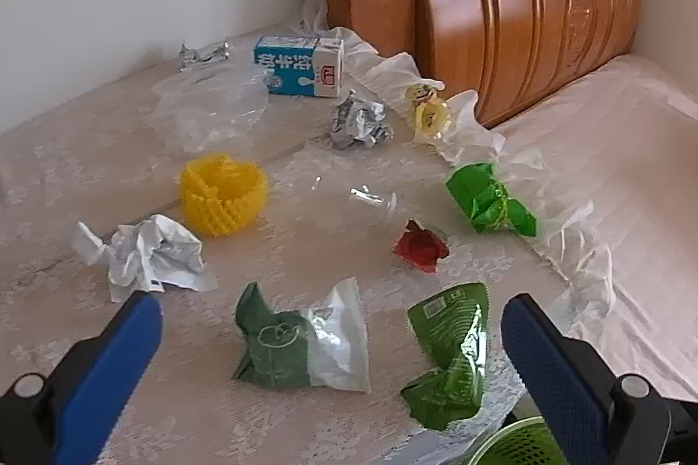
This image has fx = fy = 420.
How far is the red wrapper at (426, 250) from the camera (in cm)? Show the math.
True span ≈ 4.1 cm
Opposite edges: (401, 235), (441, 259)
Span in pixels = √((441 - 401)² + (259 - 235)²) = 47 px
Depth = focal length · true span / span in pixels = 420 · 4.1 / 47 = 36.6 cm
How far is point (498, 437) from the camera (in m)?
0.483
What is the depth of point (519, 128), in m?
0.956
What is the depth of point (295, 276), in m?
0.349
